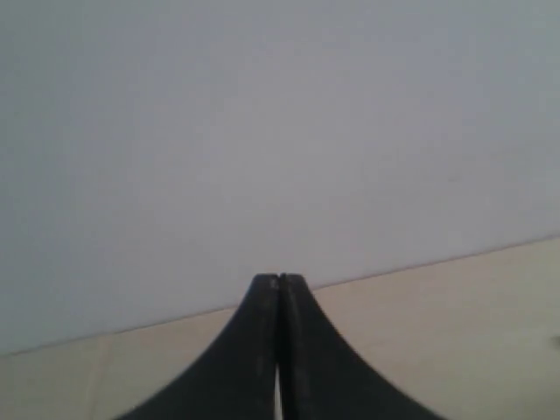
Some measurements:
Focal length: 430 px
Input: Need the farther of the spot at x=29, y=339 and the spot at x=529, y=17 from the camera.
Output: the spot at x=29, y=339
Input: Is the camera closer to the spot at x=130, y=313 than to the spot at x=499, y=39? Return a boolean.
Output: false
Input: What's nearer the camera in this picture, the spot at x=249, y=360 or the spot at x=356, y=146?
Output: the spot at x=249, y=360
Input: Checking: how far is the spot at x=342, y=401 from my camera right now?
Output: 6.3 cm
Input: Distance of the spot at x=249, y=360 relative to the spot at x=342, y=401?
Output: 1.8 cm
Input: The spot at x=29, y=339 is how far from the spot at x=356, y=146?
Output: 55.0 cm
